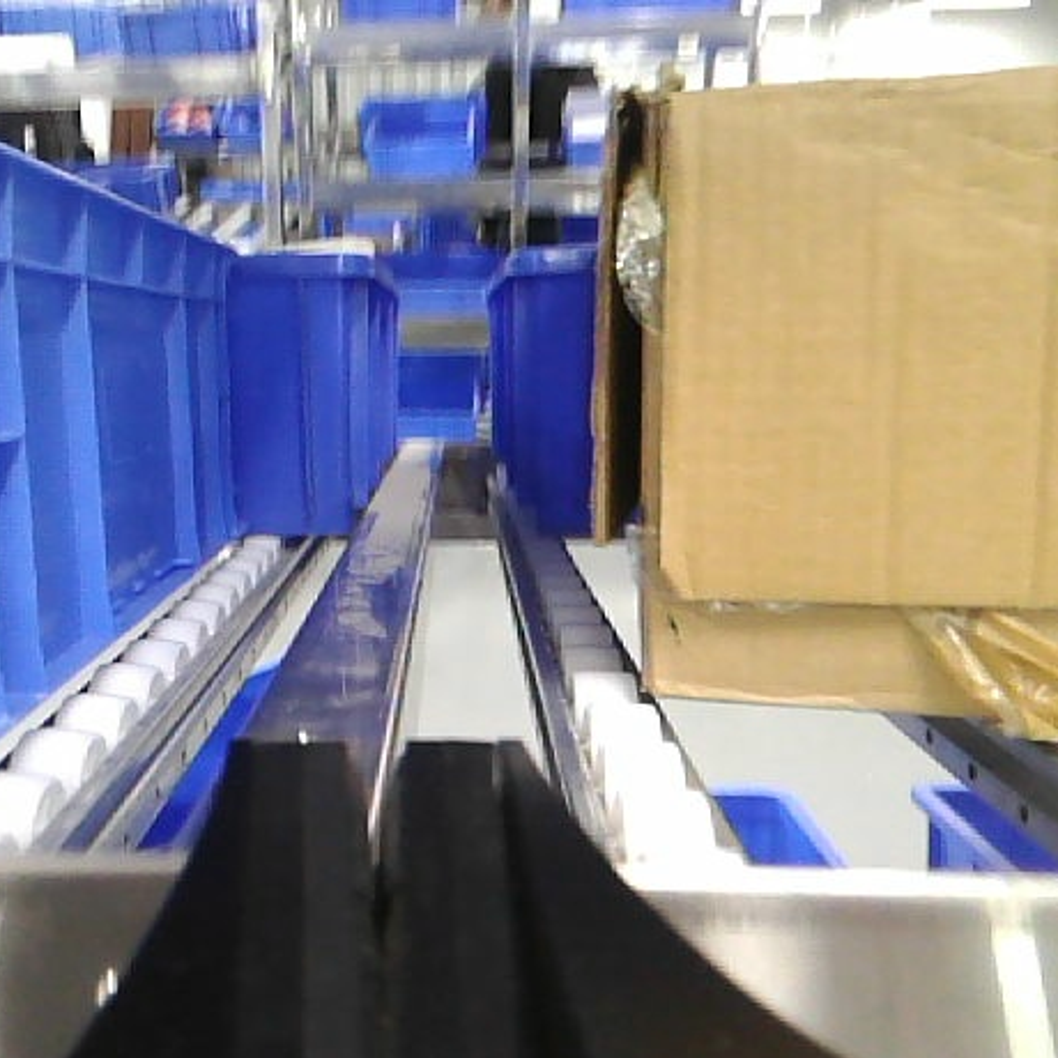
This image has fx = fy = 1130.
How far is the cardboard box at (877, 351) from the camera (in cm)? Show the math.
Actual span ≈ 19.0 cm
Opposite edges: (877, 81), (877, 707)
Apparent span = 707 - 81 = 626 px
Depth = focal length × actual span / apparent span = 1130 × 19.0 / 626 = 34.3 cm
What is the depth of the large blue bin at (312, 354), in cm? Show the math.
Actual span ≈ 16.9 cm
Opposite edges: (312, 254), (312, 532)
Apparent span = 532 - 254 = 278 px
Depth = focal length × actual span / apparent span = 1130 × 16.9 / 278 = 68.7 cm
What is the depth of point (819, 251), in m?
0.34
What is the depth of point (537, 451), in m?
0.70
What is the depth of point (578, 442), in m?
0.69
